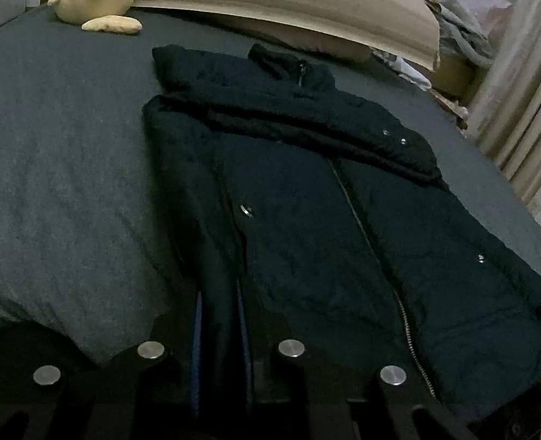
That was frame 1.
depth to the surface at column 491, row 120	1.385 metres
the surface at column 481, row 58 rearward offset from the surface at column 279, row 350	1.295 metres
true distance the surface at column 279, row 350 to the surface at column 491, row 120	1.812 metres
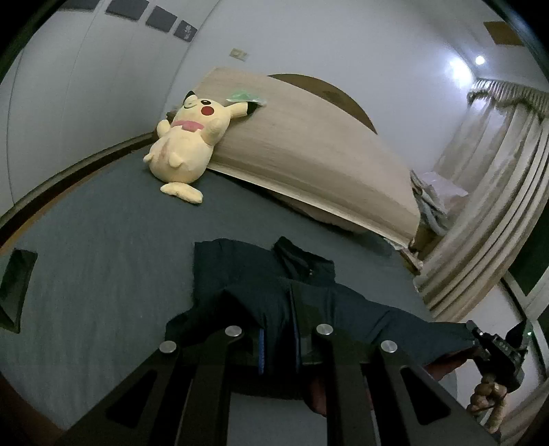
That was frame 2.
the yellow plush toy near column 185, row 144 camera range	0.517 metres
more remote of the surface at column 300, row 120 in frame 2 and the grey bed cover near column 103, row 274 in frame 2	The surface at column 300, row 120 in frame 2
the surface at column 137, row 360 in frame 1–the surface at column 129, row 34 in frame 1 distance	0.666 metres
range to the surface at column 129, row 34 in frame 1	0.548 metres
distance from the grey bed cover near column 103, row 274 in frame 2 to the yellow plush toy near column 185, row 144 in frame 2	0.409 metres
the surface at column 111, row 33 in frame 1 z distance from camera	0.529 metres
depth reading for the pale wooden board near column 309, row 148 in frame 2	0.747 metres
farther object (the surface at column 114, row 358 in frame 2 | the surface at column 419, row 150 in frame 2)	The surface at column 419, row 150 in frame 2
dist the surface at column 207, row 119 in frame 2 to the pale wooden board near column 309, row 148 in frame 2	0.389 metres
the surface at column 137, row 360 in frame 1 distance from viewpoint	0.077 metres
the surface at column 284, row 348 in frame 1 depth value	0.087 metres
